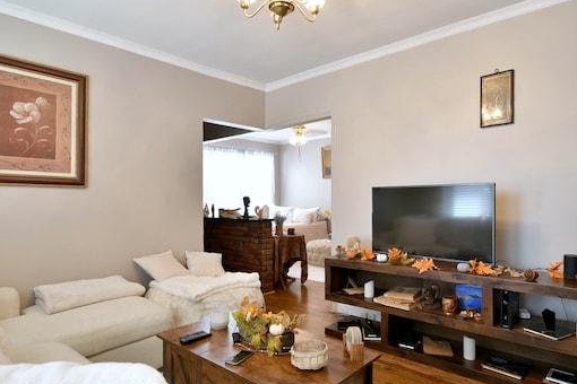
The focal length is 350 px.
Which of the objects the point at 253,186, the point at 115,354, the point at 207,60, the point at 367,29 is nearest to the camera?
the point at 115,354

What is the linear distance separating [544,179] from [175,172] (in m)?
3.41

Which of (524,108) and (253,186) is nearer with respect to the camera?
(524,108)

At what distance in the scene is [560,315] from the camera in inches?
96.2

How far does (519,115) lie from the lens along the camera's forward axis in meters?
2.67

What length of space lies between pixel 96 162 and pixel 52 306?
4.31ft

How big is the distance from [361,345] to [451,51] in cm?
265

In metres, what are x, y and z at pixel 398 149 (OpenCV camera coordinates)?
(1.08, -0.41, 3.38)

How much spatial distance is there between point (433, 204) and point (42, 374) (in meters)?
2.70

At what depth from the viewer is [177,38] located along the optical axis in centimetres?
339

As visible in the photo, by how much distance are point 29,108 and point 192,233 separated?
184 cm

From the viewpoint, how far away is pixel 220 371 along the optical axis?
1.76 m

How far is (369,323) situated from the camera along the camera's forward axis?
3.24m

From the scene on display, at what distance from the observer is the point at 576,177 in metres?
2.41

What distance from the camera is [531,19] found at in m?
2.63

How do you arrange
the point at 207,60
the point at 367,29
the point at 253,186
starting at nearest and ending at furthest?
the point at 367,29
the point at 207,60
the point at 253,186

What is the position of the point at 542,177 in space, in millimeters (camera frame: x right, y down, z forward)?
(1928, -106, 2555)

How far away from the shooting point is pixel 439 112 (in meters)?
3.11

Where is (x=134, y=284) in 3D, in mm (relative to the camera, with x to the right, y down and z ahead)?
(-1319, 795, 3055)

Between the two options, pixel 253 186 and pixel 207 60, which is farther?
pixel 253 186

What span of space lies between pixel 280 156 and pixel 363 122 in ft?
19.9

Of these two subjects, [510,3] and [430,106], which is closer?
[510,3]

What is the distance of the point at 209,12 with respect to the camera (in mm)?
2893
